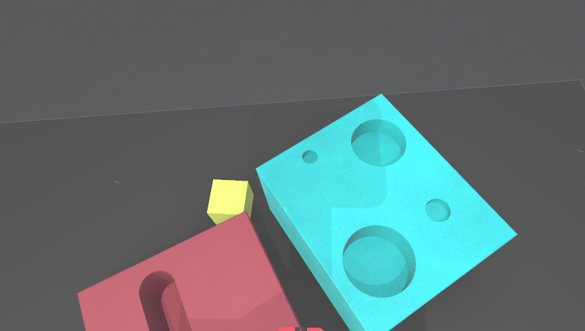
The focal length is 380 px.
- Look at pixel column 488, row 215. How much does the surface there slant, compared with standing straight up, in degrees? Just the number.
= 90
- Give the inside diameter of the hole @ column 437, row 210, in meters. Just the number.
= 0.010
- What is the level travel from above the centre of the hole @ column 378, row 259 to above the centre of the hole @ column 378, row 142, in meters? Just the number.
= 0.054
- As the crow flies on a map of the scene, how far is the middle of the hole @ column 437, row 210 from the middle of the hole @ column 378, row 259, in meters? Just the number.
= 0.033
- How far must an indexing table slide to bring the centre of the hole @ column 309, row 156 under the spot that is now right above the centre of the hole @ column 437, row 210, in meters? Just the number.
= 0.059
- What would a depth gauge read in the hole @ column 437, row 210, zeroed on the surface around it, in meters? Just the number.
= 0.004
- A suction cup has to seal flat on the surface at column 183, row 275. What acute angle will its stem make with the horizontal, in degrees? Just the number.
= 90
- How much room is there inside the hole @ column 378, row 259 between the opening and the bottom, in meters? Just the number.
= 0.016
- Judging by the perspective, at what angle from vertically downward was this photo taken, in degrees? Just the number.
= 27
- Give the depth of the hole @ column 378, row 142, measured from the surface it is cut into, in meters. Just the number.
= 0.012
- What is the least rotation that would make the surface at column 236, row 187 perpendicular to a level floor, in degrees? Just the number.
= 90
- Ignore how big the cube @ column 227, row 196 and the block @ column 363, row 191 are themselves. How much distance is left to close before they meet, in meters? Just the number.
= 0.011
